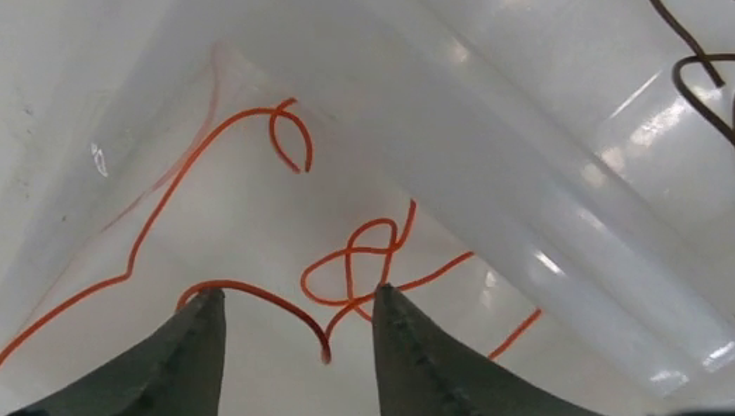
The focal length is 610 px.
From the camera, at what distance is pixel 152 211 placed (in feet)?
0.689

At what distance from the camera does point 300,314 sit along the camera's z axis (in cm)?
21.7

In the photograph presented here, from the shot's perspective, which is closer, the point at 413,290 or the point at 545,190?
the point at 545,190

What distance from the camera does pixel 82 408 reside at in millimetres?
73

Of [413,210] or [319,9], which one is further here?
[413,210]

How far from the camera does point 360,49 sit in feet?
0.355

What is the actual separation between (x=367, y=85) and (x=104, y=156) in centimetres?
5.7

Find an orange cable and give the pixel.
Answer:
(350, 271)

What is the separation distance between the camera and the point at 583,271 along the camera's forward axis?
11.9cm

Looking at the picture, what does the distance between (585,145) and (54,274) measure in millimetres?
197

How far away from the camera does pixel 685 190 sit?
0.184 meters

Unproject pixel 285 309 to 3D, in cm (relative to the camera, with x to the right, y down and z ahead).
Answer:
(-3.0, 3.7, 21.7)

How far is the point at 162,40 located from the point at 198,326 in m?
0.114

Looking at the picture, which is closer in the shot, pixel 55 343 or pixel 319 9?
pixel 319 9

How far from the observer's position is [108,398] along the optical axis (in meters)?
0.077

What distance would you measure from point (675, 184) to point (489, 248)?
0.299ft

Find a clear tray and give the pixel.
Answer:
(495, 163)

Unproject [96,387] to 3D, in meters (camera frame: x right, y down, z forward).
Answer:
(-0.039, 0.026, 0.082)

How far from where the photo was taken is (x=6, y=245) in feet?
0.742
